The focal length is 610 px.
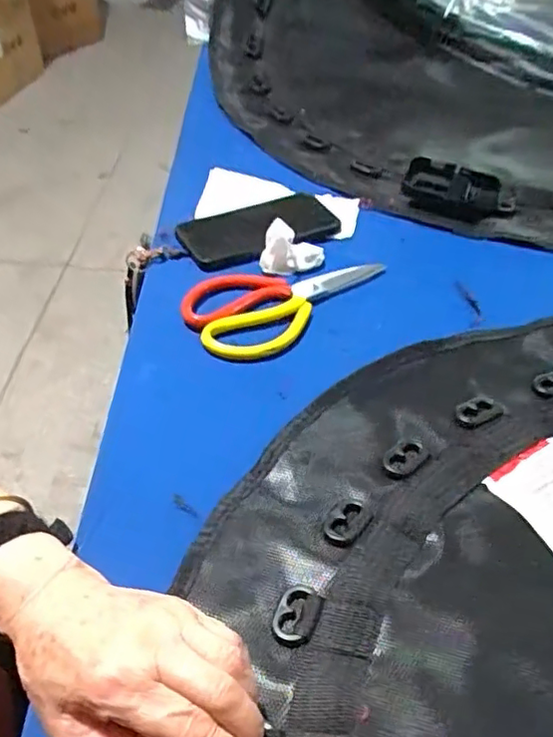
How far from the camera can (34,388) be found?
1.64 m

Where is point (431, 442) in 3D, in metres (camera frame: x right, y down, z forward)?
(0.121, 0.060, 0.476)

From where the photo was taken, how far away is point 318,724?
308 mm

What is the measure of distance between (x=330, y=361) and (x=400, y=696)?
374mm

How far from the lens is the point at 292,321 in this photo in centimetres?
58.3

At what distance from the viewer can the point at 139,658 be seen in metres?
0.28

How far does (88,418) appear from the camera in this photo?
1522 millimetres

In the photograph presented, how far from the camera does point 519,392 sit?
53.4 cm

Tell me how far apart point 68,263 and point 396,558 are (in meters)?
1.79

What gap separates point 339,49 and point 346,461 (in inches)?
31.52

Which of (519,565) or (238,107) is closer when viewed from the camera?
(519,565)

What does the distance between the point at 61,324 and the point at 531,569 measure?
1.62 meters

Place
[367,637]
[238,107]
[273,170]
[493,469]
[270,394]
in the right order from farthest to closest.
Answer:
[238,107], [273,170], [270,394], [493,469], [367,637]

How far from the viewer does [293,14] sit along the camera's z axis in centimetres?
108.9

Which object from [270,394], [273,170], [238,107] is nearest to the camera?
[270,394]

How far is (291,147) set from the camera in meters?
0.88

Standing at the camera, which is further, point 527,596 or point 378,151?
point 378,151

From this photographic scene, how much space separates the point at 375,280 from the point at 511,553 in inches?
13.08

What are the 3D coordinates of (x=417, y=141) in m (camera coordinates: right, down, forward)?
(0.186, -0.287, 0.880)

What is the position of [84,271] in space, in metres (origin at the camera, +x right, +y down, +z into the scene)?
(-0.583, -0.277, 1.942)

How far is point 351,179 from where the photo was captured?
801 millimetres

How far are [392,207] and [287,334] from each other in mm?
274

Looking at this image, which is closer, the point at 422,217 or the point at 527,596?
the point at 527,596
